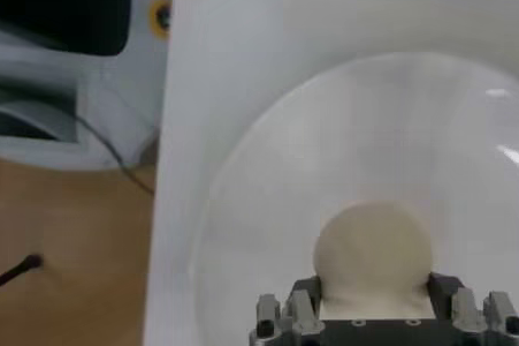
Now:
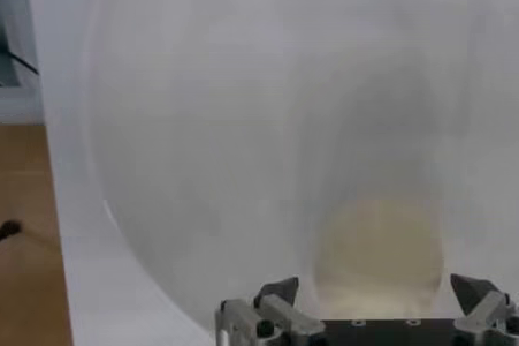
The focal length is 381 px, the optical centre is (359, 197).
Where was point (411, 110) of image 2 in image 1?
[440, 267]
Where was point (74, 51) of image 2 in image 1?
[183, 200]
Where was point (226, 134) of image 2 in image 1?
[291, 276]
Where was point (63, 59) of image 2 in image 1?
[174, 206]
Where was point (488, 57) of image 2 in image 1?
[506, 230]
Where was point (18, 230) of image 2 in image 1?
[39, 264]
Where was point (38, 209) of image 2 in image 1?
[63, 247]
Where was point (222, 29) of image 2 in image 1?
[300, 196]
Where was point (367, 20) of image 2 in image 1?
[413, 195]
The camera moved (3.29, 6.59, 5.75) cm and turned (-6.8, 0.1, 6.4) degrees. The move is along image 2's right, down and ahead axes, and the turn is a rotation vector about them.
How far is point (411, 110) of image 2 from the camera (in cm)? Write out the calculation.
Match in image 1: (440, 267)
Lens distortion: small
Corrected for the turn = (440, 267) rotated by (6.8, -0.1, -6.4) degrees = (443, 212)
Shift in y = 212 - 110 = 102 px
Pixels from centre = 212 - 197 = 15 px
Depth = (focal length · move down - pixels from centre · move ahead) / shift = (381 · 6.59 - 15 · 5.75) / 102 = (2510.79 - 86.25) / 102 = 2424.54 / 102 = 23.8 cm
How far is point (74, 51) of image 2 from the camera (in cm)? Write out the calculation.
Match in image 1: (183, 200)
Lens distortion: small
Corrected for the turn = (183, 200) rotated by (6.8, -0.1, -6.4) degrees = (181, 174)
Shift in y = 174 - 51 = 123 px
Pixels from centre = 174 - 197 = -23 px
Depth = (focal length · move down - pixels from centre · move ahead) / shift = (381 · 6.59 - (-23) · 5.75) / 123 = (2510.79 - (-132.25)) / 123 = 2643.04 / 123 = 21.5 cm
